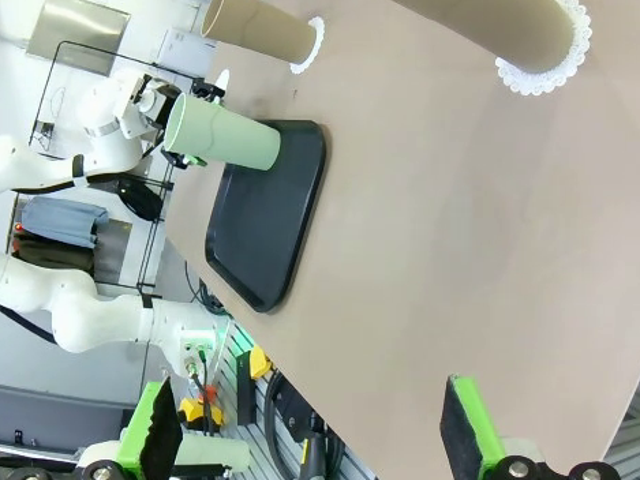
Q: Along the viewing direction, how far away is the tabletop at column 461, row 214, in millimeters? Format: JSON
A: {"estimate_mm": 405}
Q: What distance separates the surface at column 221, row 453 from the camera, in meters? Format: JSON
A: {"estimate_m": 0.883}
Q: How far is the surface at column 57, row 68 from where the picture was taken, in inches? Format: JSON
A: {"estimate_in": 145.4}
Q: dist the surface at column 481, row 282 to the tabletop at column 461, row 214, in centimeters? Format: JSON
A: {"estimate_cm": 6.4}
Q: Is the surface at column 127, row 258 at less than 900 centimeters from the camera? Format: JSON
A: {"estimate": true}
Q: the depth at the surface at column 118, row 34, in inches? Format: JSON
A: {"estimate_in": 152.2}
